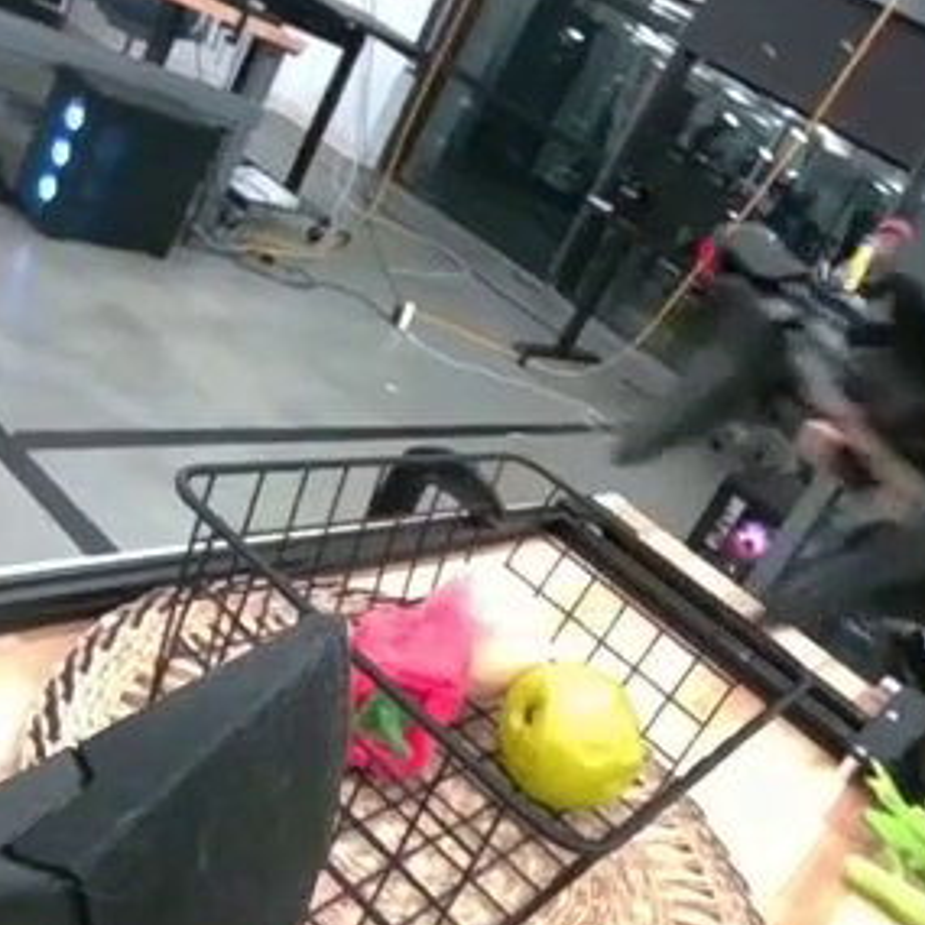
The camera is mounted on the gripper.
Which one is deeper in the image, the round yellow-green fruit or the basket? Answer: basket
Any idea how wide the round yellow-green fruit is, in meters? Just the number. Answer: 0.071
